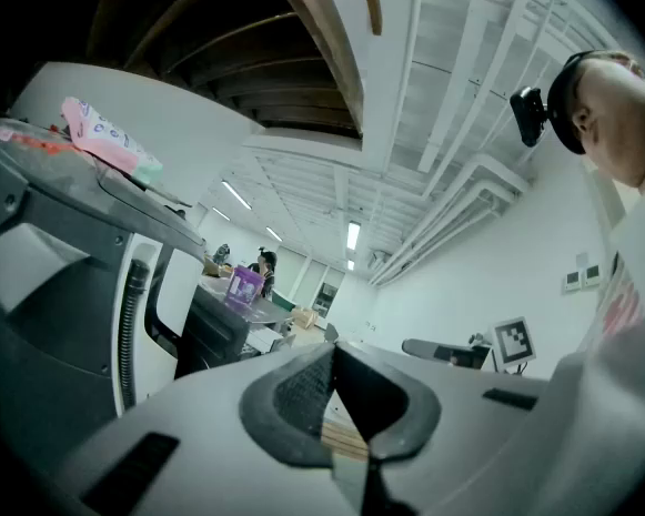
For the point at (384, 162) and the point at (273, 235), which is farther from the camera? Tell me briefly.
That would be the point at (273, 235).

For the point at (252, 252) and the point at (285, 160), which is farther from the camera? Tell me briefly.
That would be the point at (252, 252).

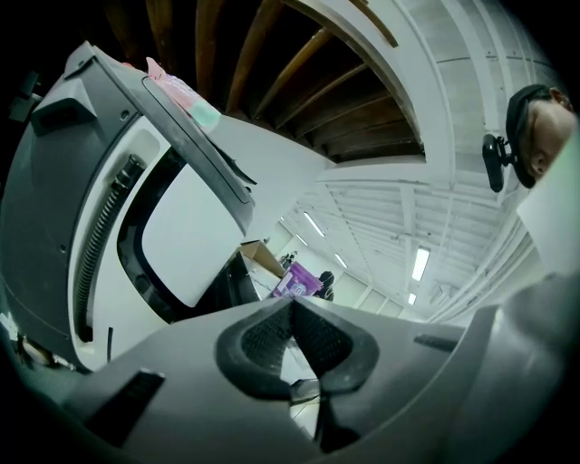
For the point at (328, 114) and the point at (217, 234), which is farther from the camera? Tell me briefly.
That would be the point at (328, 114).

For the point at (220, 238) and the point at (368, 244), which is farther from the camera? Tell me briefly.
That would be the point at (368, 244).

